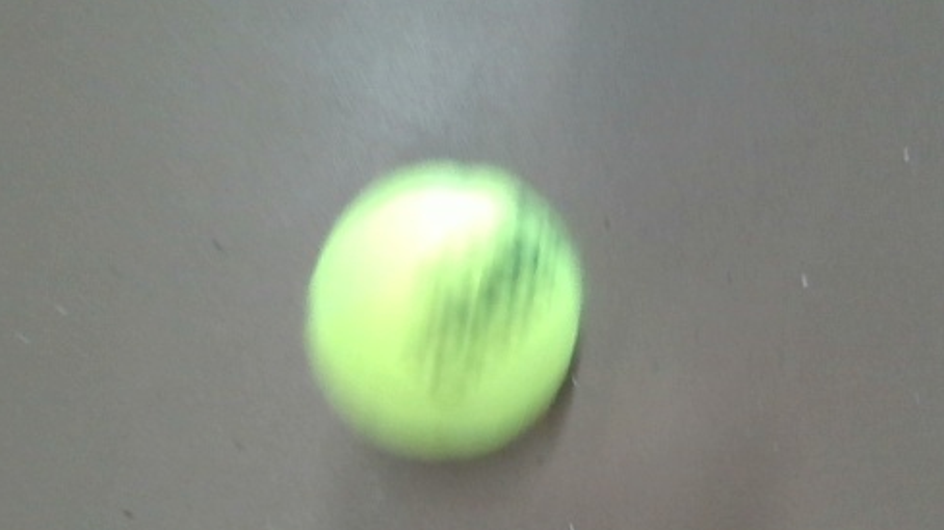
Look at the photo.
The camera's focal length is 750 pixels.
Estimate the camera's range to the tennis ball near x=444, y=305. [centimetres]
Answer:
About 20.2 cm.
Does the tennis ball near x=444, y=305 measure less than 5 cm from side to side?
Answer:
nope
